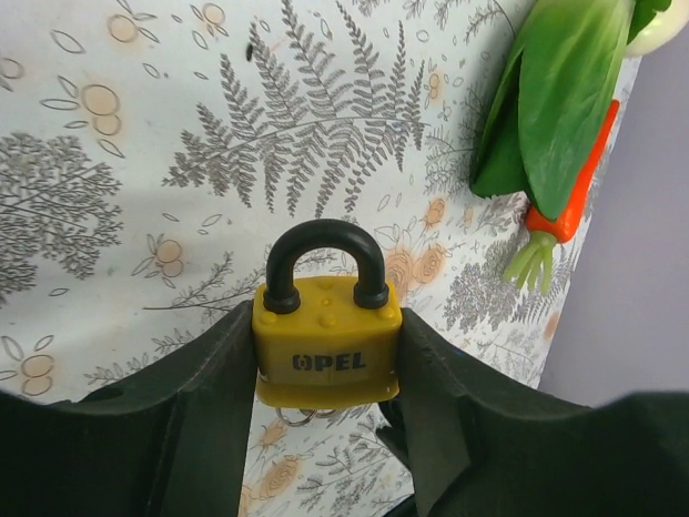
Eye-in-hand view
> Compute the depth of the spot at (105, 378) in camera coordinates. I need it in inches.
It's roughly 6.7 inches from the lens.
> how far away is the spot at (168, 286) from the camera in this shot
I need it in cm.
Looks like 17.7 centimetres.
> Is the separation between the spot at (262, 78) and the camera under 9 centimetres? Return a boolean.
false
